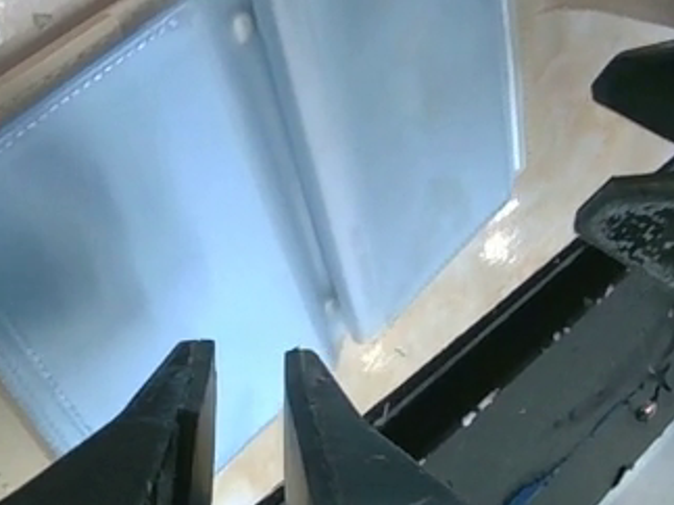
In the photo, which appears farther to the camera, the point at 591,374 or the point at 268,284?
the point at 591,374

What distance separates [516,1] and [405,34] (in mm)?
41

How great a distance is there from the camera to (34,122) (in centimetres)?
13.4

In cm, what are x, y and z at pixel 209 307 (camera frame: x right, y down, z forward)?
(-2.5, 1.1, 17.4)

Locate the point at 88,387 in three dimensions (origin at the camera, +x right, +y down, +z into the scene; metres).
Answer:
(-0.045, 0.024, 0.159)

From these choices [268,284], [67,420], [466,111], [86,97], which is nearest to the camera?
[86,97]

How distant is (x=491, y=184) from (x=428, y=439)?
87mm

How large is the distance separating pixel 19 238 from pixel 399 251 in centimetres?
9.8

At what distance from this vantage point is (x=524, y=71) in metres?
0.231

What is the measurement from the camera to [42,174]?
0.138 metres

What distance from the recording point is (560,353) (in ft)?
1.027

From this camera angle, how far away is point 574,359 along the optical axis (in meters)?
0.322

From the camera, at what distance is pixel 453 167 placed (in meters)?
0.217

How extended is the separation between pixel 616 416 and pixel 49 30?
289mm

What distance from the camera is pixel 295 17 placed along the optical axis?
0.535 ft

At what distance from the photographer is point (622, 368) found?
353 mm

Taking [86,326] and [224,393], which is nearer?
[86,326]
